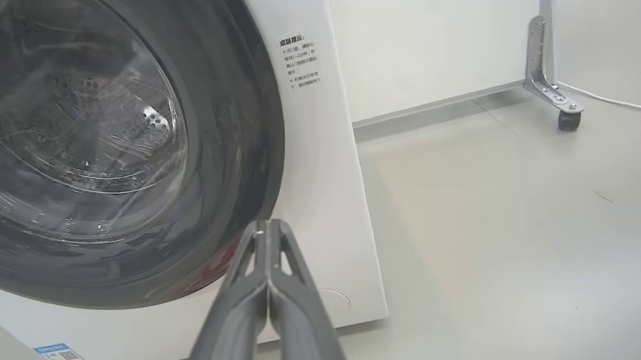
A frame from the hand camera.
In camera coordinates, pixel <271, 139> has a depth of 361 millimetres.
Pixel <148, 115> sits 400 millimetres from the camera.
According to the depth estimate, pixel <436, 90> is 1026 millimetres from the camera.
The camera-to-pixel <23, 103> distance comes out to 382 millimetres.
